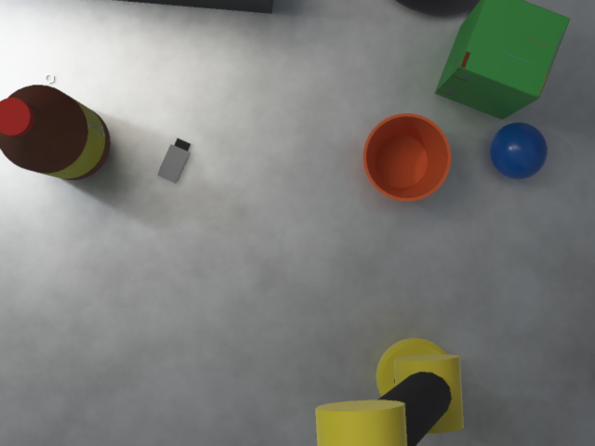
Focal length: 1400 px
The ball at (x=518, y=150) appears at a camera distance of 134 cm.
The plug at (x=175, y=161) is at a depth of 139 cm.
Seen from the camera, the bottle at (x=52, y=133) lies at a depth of 118 cm.
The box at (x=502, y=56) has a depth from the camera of 119 cm.
